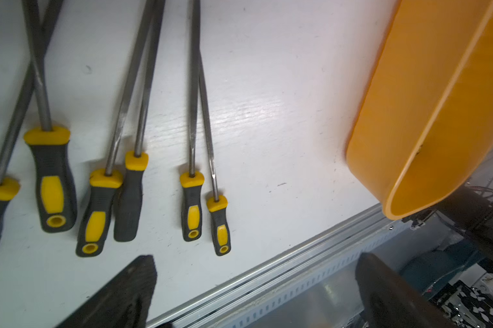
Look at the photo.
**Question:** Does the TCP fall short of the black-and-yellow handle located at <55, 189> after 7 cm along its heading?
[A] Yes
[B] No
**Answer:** B

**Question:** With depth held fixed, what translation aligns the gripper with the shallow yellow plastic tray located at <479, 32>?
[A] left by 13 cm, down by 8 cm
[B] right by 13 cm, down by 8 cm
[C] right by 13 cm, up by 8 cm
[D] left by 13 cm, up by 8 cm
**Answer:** C

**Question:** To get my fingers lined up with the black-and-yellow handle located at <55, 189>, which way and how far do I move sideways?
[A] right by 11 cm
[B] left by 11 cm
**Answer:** B

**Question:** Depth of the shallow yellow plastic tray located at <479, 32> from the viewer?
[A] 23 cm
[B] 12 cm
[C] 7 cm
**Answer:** B

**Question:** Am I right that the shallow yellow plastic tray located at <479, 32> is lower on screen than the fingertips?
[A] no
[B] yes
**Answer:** A

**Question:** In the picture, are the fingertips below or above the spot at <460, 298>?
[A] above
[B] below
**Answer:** A

